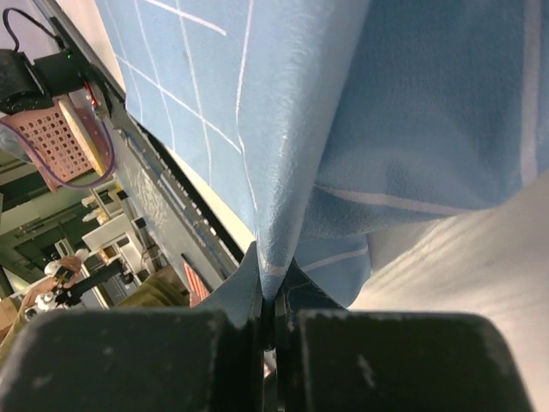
Left of the end effector or right of it, where's the cloth at pixel (433, 89)? In this image, the cloth at pixel (433, 89) sits on the gripper's right.
